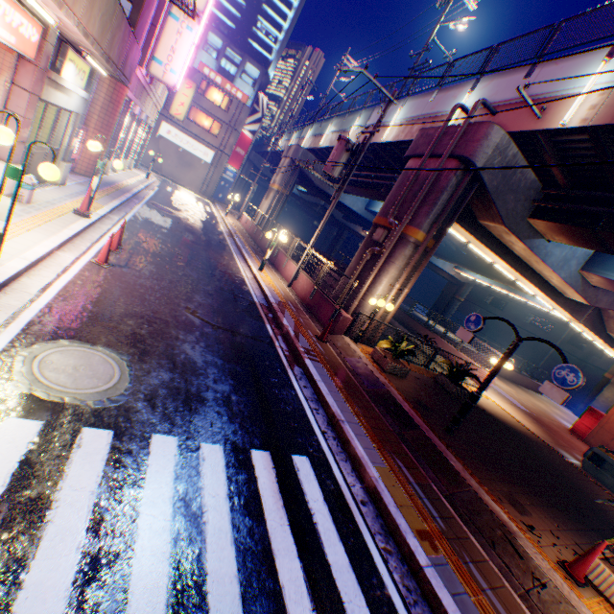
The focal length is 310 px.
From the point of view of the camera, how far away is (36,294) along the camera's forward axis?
5465 millimetres

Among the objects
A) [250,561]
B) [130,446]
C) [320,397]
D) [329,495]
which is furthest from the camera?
[320,397]

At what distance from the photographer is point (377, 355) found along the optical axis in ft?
35.9

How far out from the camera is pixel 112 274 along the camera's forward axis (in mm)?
7594

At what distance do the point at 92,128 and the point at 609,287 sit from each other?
25.7 meters

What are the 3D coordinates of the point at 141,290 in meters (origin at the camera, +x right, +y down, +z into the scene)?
(-4.12, -0.42, 7.65)

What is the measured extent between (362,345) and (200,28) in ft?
56.4

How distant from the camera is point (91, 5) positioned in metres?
5.98

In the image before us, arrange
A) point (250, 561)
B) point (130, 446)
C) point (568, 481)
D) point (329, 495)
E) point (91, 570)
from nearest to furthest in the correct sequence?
1. point (91, 570)
2. point (250, 561)
3. point (130, 446)
4. point (329, 495)
5. point (568, 481)

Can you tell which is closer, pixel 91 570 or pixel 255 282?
pixel 91 570

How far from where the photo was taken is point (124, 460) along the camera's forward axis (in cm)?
359

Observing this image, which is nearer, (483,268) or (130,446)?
(130,446)

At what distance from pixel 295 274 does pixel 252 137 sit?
32.8 meters

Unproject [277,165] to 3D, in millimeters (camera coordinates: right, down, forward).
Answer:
(-4807, -23249, 50438)

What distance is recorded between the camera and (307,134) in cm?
3009

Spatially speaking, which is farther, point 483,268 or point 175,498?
point 483,268

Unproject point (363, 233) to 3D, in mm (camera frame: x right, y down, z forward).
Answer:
(11803, -15434, 64562)

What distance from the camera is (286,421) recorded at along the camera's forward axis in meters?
5.88

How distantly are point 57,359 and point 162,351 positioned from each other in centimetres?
167

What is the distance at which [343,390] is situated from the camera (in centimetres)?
791

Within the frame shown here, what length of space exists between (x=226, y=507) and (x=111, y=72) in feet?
39.1

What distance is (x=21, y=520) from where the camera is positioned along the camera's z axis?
2.66 metres

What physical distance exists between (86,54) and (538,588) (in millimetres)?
14603
